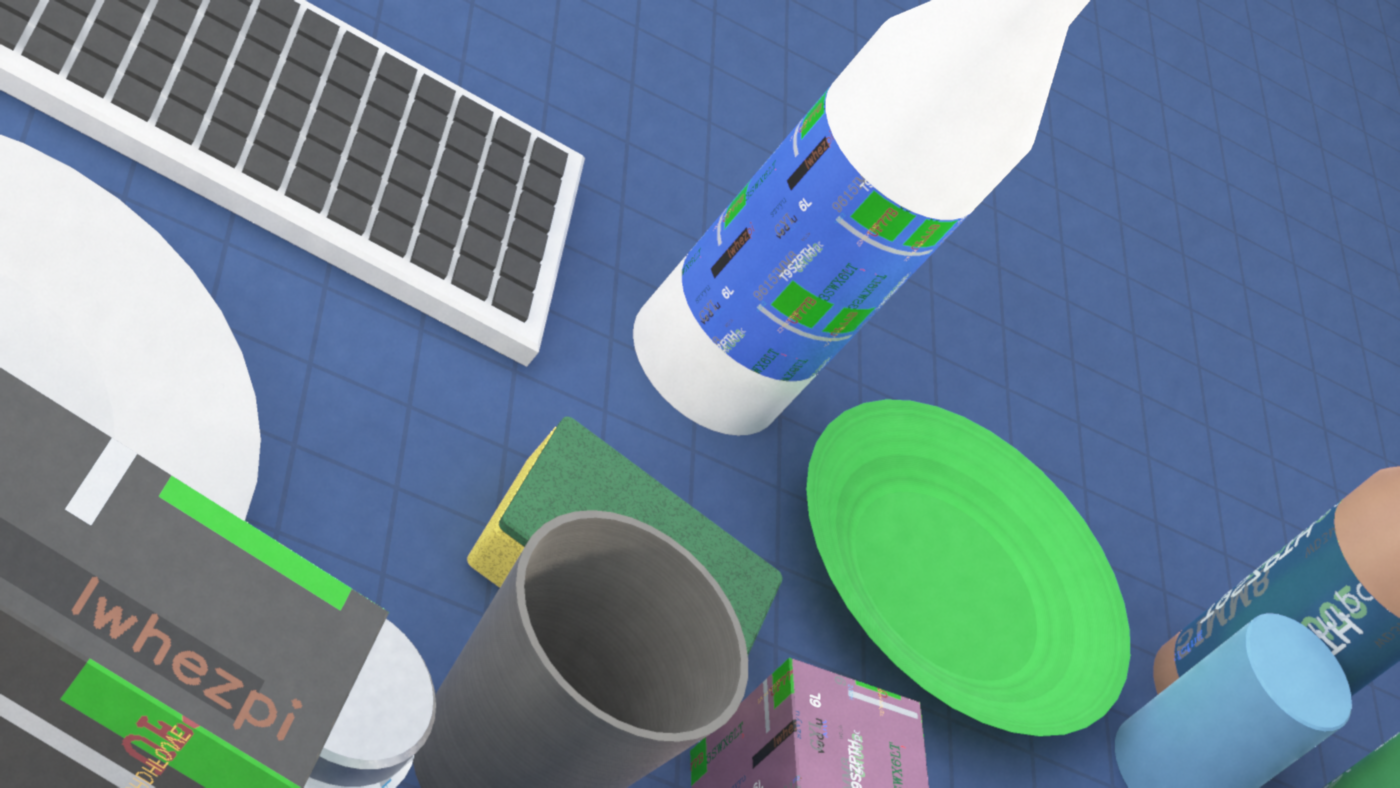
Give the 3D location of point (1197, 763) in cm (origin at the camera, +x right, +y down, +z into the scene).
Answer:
(21.0, 15.6, 108.3)

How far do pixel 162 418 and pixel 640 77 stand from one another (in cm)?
38.0

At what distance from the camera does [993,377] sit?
48.74 inches

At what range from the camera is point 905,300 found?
1.24m

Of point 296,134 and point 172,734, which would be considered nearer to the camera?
point 172,734

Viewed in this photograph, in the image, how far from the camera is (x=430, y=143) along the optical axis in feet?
3.57

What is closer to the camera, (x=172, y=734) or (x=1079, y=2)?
(x=172, y=734)

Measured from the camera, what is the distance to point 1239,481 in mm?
1300

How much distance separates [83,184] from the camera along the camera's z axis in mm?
956

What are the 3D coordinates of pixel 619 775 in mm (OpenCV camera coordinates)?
(-27, 127, 857)

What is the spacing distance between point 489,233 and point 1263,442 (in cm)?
47.0

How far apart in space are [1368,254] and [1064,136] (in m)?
0.23

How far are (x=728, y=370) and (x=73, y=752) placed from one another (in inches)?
19.73

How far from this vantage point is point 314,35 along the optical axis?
3.569 feet

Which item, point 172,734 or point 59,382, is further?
point 59,382

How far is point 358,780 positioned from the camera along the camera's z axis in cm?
77.0

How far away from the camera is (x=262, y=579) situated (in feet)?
2.07
